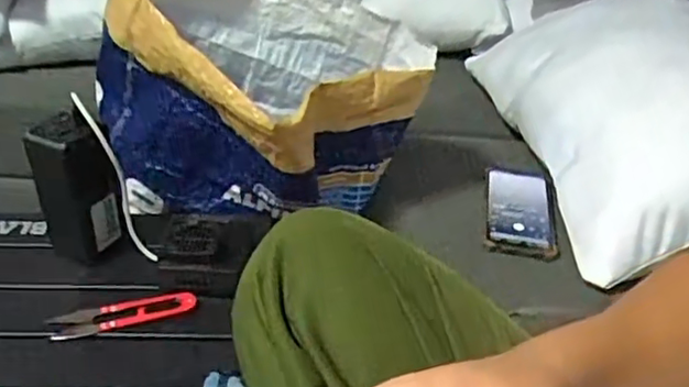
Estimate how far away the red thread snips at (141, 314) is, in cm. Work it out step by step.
Edge pixels: (50, 324), (195, 295)
Physical span parallel to the image plane ~ 12.7 cm
Apparent span = sqrt((195 - 50)**2 + (324 - 295)**2) = 148 px
Focal length ~ 680 px
Depth = focal length * physical span / apparent span = 680 * 12.7 / 148 = 58.4 cm
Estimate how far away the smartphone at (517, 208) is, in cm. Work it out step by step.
Edge pixels: (521, 172), (521, 255)
Physical span parallel to the image plane ~ 9.7 cm
Apparent span = 255 - 172 = 83 px
Depth = focal length * physical span / apparent span = 680 * 9.7 / 83 = 79.5 cm
